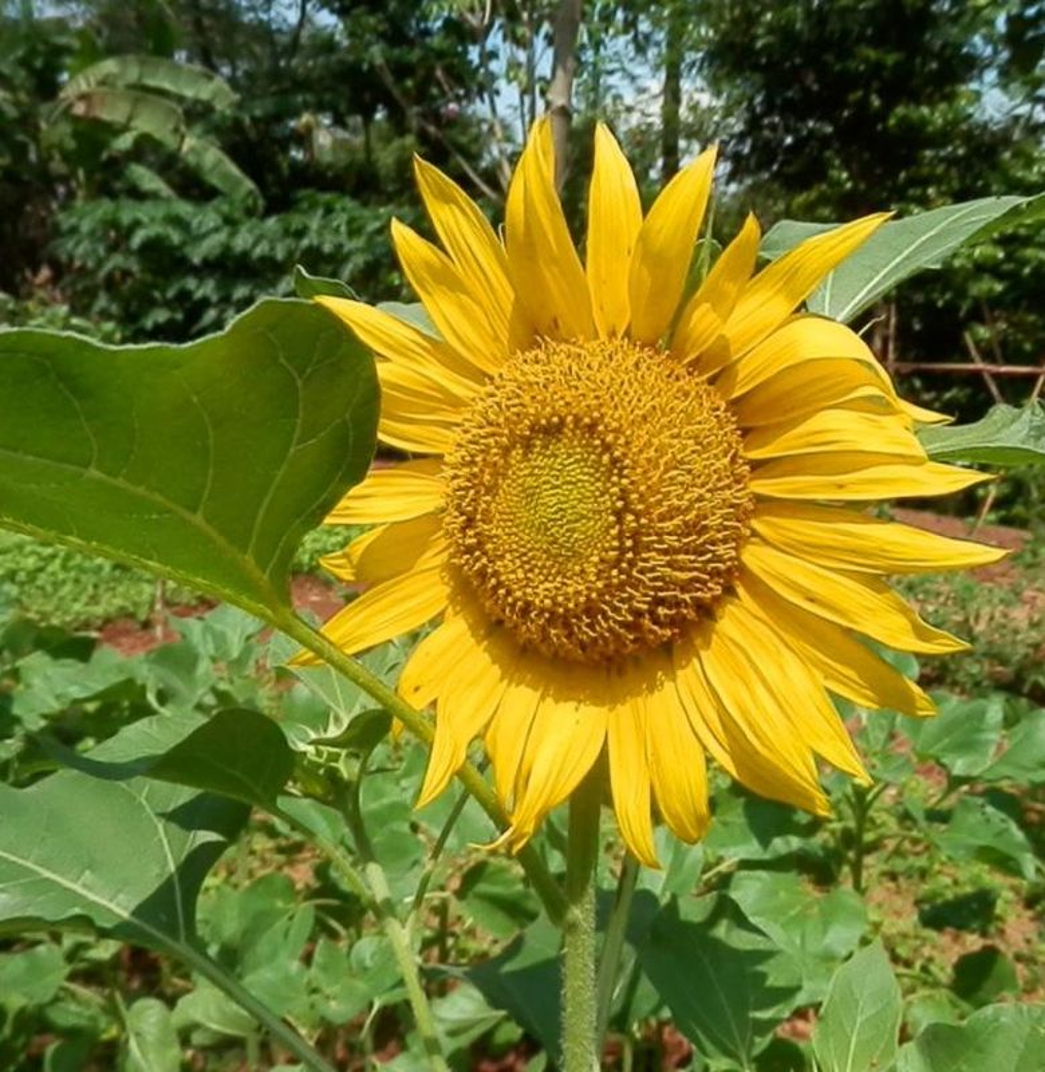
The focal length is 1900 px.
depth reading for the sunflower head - 57.8 cm
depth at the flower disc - 58.5 cm
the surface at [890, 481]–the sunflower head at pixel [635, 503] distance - 8.0 cm
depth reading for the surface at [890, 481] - 54.1 cm
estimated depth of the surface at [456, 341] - 60.1 cm
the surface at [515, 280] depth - 58.4 cm
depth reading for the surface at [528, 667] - 58.9 cm
